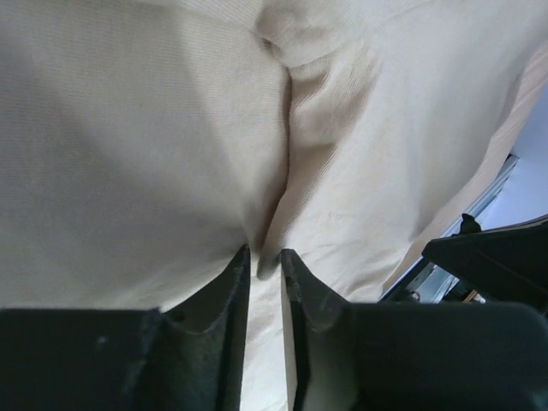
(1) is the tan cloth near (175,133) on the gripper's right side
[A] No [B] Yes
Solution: A
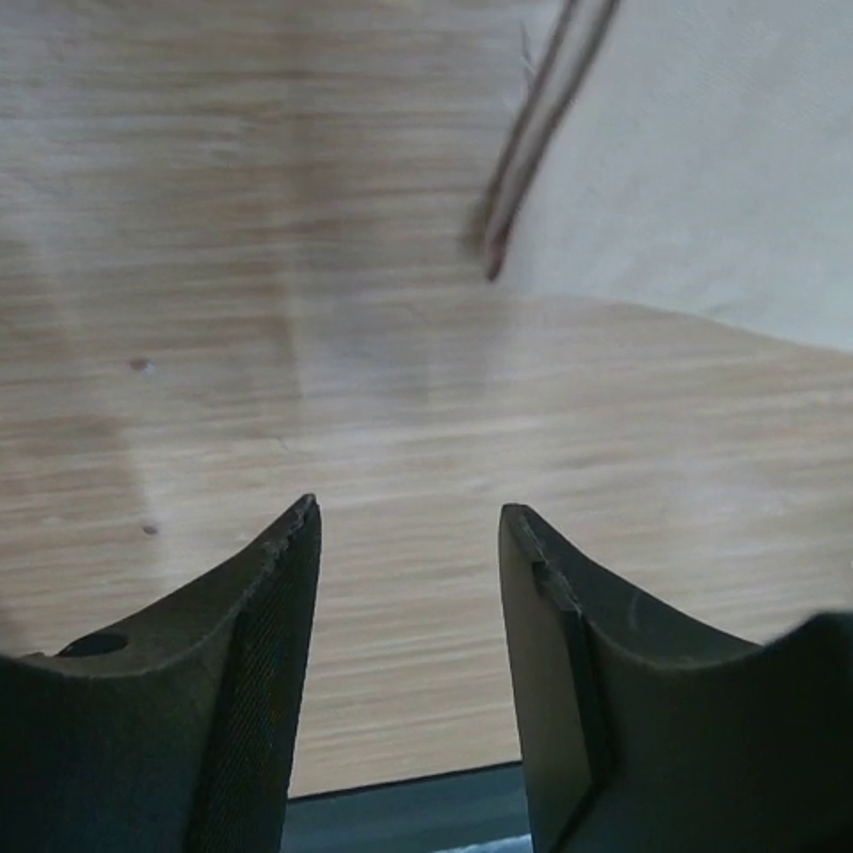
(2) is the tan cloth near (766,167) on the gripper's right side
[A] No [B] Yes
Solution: B
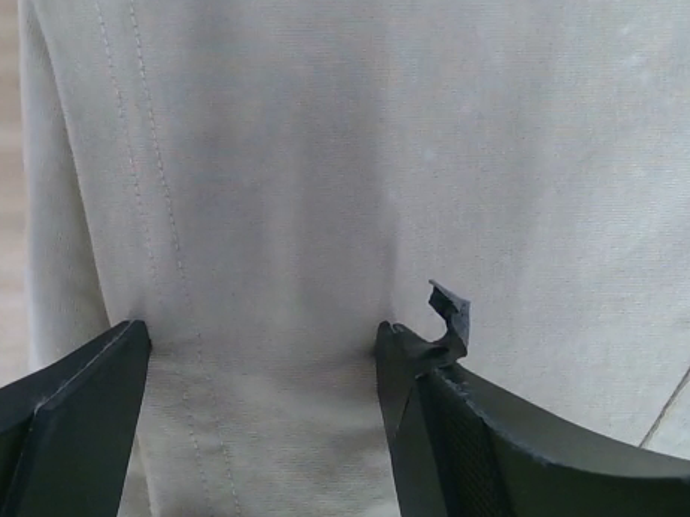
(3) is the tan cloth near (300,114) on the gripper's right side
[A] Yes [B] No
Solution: A
